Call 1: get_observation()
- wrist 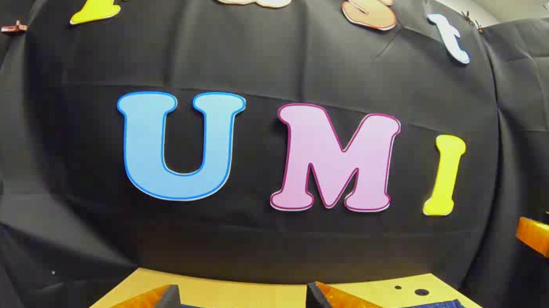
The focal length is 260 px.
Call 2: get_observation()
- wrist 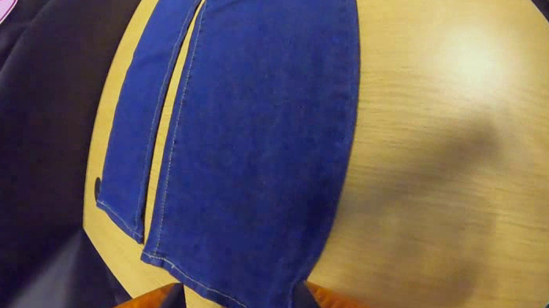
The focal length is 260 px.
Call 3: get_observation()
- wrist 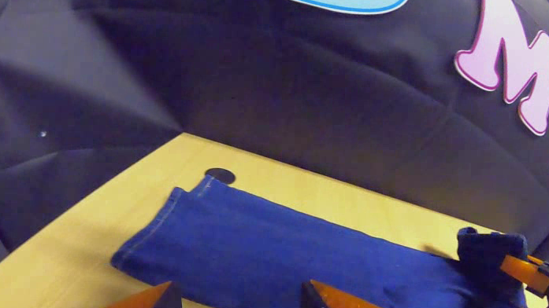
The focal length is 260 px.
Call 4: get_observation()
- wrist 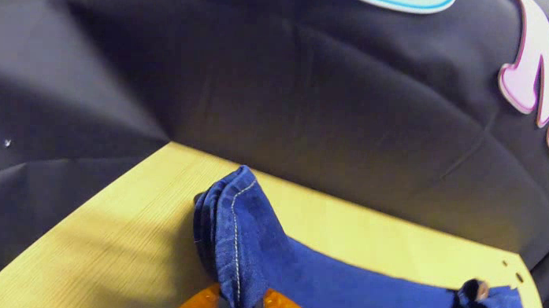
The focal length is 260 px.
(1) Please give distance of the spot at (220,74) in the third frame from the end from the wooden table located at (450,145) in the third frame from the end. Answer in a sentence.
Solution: The real-world distance between the spot at (220,74) in the third frame from the end and the wooden table located at (450,145) in the third frame from the end is approximately 8.1 in.
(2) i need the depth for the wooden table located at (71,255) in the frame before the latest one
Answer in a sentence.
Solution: The distance between the lens and the wooden table located at (71,255) in the frame before the latest one is 7.3 in.
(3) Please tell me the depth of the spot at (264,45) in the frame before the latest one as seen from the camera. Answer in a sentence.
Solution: By my estimate, the spot at (264,45) in the frame before the latest one is 15.1 in from the camera.
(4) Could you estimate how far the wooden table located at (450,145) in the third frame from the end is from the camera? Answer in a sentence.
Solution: The depth of the wooden table located at (450,145) in the third frame from the end is 4.7 in.
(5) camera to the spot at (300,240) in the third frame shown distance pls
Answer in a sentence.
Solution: The range from the camera to the spot at (300,240) in the third frame shown is 12.8 in.
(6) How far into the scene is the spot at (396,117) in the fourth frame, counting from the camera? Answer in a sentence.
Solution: From where the picture was taken, the spot at (396,117) in the fourth frame is about 13.1 in away.
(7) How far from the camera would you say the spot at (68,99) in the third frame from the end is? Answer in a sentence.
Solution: The spot at (68,99) in the third frame from the end sits 16.2 in from the camera.
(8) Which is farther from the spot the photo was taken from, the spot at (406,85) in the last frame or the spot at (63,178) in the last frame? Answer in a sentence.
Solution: When the spot at (406,85) in the last frame and the spot at (63,178) in the last frame are compared by camera distance, the farther is the spot at (63,178) in the last frame.
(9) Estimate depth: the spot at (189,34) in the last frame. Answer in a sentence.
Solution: Seen from the camera, the spot at (189,34) in the last frame lies at a depth of 11.8 in.
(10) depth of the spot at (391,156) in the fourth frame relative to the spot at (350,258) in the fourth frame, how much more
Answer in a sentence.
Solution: The depth of the spot at (391,156) in the fourth frame exceeds that of the spot at (350,258) in the fourth frame by 2.4 in.
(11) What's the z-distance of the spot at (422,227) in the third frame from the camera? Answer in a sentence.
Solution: The distance between the lens and the spot at (422,227) in the third frame is 17.7 in.
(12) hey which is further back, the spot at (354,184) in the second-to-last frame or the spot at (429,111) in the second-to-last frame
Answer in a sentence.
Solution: Of the spot at (354,184) in the second-to-last frame and the spot at (429,111) in the second-to-last frame, the one sitting further away is the spot at (354,184) in the second-to-last frame.
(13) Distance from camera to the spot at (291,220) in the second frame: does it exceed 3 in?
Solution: Yes
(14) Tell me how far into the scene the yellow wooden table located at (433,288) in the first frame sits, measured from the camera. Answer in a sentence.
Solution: The scene depth at the yellow wooden table located at (433,288) in the first frame is 25.0 in.
